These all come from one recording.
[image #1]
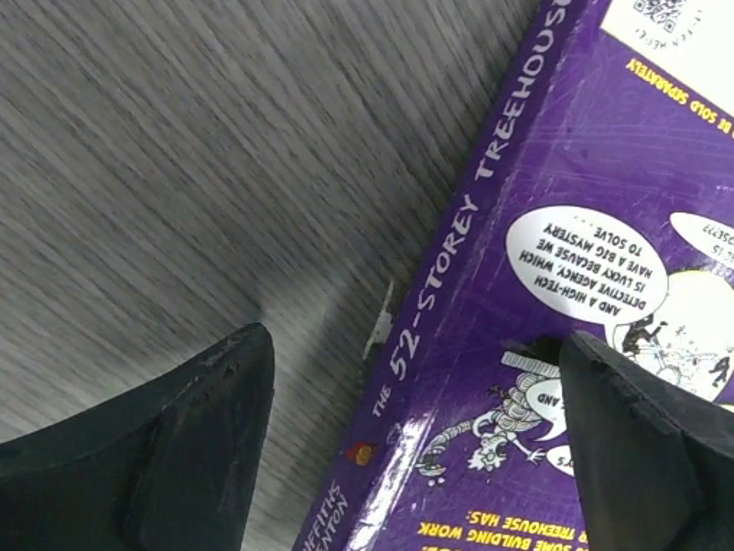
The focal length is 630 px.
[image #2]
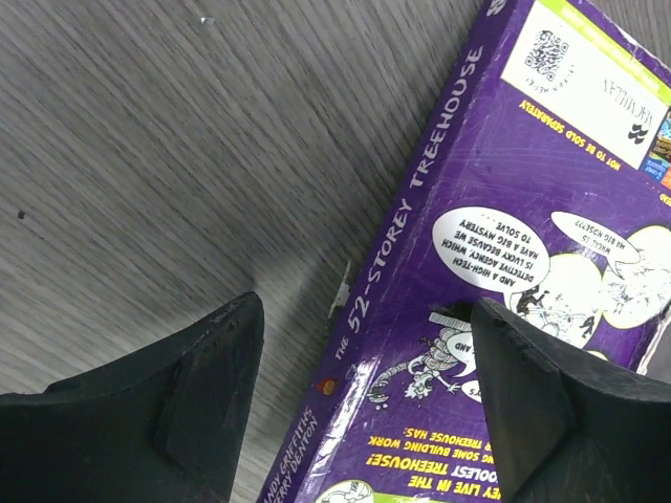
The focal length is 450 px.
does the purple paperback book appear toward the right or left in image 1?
Right.

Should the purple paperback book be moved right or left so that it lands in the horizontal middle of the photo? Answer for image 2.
Left.

